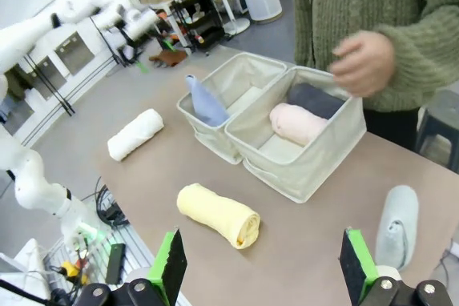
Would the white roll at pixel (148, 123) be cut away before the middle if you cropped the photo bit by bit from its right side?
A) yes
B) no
B
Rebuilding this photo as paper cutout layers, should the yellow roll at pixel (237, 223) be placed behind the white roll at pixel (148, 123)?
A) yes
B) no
B
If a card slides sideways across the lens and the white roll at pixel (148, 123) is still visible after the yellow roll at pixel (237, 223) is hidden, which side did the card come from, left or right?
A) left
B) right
B
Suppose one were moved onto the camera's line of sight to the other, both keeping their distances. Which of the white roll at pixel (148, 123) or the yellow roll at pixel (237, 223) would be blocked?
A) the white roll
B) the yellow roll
A
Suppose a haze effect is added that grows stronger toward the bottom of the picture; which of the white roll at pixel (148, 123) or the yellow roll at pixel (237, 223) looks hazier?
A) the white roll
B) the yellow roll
B
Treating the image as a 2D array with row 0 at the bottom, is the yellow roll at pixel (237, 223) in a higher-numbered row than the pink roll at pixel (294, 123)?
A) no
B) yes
A
